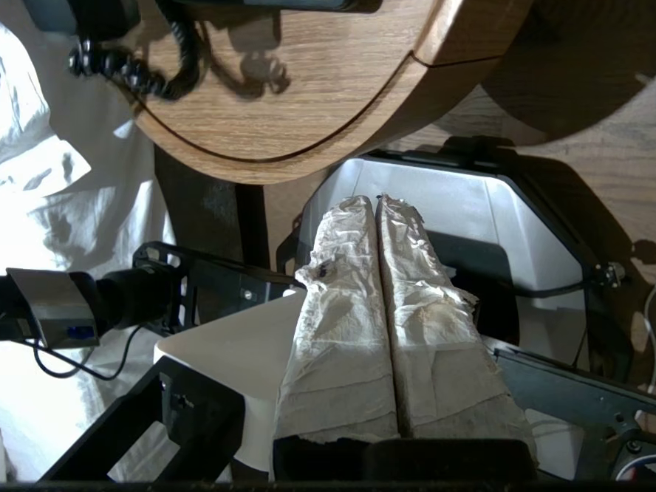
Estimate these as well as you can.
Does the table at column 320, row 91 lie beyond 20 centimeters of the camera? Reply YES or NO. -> YES
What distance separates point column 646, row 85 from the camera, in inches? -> 27.9 inches, roughly.
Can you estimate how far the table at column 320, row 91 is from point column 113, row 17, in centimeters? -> I'd say 13.4 centimeters.
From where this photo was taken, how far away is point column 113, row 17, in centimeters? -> The camera is 24.9 centimeters from point column 113, row 17.
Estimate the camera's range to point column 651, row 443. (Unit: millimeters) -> 406 millimeters, roughly.
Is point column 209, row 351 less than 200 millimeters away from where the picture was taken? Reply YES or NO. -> NO
